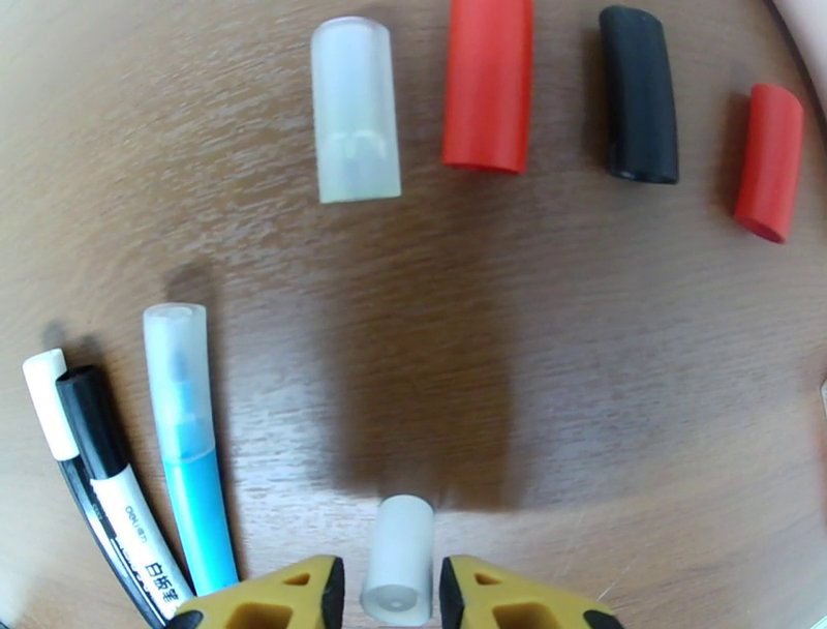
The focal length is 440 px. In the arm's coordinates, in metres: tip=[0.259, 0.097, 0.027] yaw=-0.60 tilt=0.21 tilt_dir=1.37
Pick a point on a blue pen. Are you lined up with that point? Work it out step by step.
Blue pen: at (174, 326)
Where the gripper would land: (412, 564)
Offset right in the image ≈ -0.053 m
Offset up in the image ≈ 0.052 m
Image right, in the arm's axes = (cos(yaw), sin(yaw)) = (cos(-0.60), sin(-0.60)) = (0.825, -0.565)
Image up, in the arm's axes = (-sin(yaw), cos(yaw)) = (0.565, 0.825)
Move = offset right × image right + offset up × image up = -0.053 × (0.825, -0.565) + 0.052 × (0.565, 0.825) = (-0.014, 0.073) m
Target = tip + move = (0.259, 0.097) + (-0.014, 0.073) = (0.245, 0.170) m
Length of the move = √((-0.014)² + 0.073²) = 0.074 m
Lined up (within 0.02 m)? 0.074 ≥ 0.02, so no
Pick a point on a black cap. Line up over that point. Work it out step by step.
Black cap: at (84, 391)
Where the gripper would land: (412, 564)
Offset right in the image ≈ -0.089 m
Offset up in the image ≈ 0.035 m
Image right, in the arm's axes = (cos(yaw), sin(yaw)) = (cos(-0.60), sin(-0.60)) = (0.825, -0.565)
Image up, in the arm's axes = (-sin(yaw), cos(yaw)) = (0.565, 0.825)
Move = offset right × image right + offset up × image up = -0.089 × (0.825, -0.565) + 0.035 × (0.565, 0.825) = (-0.054, 0.079) m
Target = tip + move = (0.259, 0.097) + (-0.054, 0.079) = (0.205, 0.176) m
Length of the move = √((-0.054)² + 0.079²) = 0.096 m
Lined up to begin with (within 0.02 m)? 0.096 ≥ 0.02, so no
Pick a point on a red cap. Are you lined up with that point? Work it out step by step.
Red cap: at (492, 31)
Where the gripper would land: (412, 564)
Offset right in the image ≈ 0.016 m
Offset up in the image ≈ 0.109 m
Image right, in the arm's axes = (cos(yaw), sin(yaw)) = (cos(-0.60), sin(-0.60)) = (0.825, -0.565)
Image up, in the arm's axes = (-sin(yaw), cos(yaw)) = (0.565, 0.825)
Move = offset right × image right + offset up × image up = 0.016 × (0.825, -0.565) + 0.109 × (0.565, 0.825) = (0.075, 0.081) m
Target = tip + move = (0.259, 0.097) + (0.075, 0.081) = (0.334, 0.178) m
Length of the move = √(0.075² + 0.081²) = 0.110 m
Lined up (within 0.02 m)? 0.110 ≥ 0.02, so no
